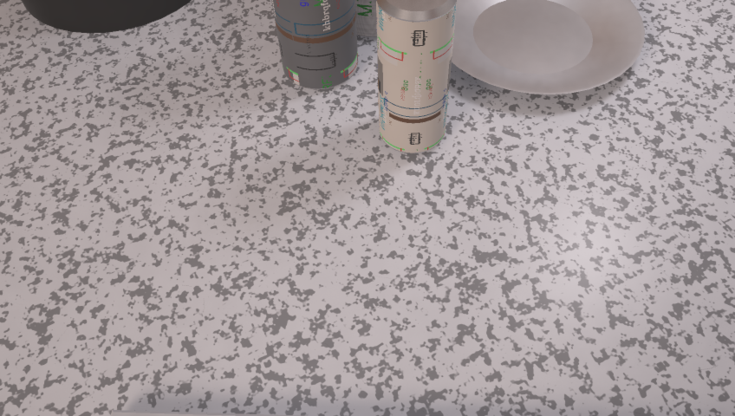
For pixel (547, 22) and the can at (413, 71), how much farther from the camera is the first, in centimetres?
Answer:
16
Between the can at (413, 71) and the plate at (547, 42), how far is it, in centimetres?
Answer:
20
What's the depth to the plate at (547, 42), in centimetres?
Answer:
60
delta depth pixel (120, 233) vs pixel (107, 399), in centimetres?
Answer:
8
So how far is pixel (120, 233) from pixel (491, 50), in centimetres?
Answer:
35
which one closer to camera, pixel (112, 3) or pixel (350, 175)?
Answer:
pixel (350, 175)
